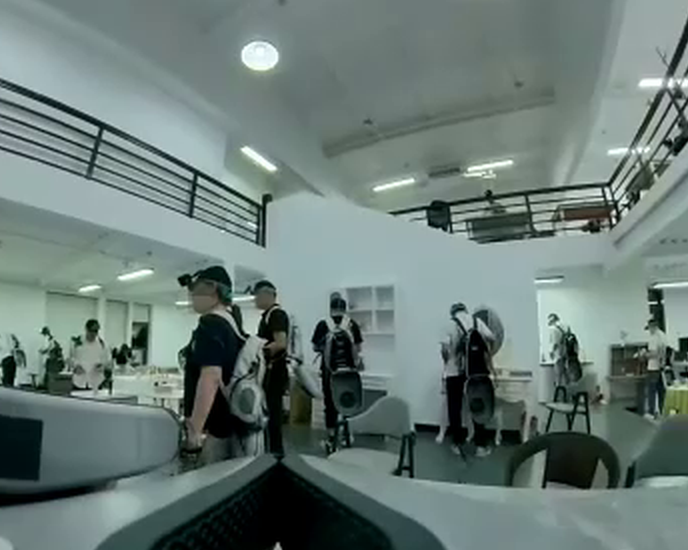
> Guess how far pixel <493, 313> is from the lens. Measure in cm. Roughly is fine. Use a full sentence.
Seen from the camera, pixel <493, 313> lies at a depth of 335 centimetres.
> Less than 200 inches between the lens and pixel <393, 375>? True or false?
true
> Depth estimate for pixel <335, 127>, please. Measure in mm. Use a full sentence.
The camera sees pixel <335, 127> at a depth of 6294 millimetres.
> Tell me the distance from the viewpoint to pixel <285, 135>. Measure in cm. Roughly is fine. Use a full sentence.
Measured from the camera, pixel <285, 135> is 579 centimetres away.
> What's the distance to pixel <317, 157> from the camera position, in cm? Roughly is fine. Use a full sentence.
Along the camera's viewing axis, pixel <317, 157> is 694 centimetres out.
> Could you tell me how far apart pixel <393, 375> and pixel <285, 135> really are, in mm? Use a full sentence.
Pixel <393, 375> and pixel <285, 135> are 4914 millimetres apart.
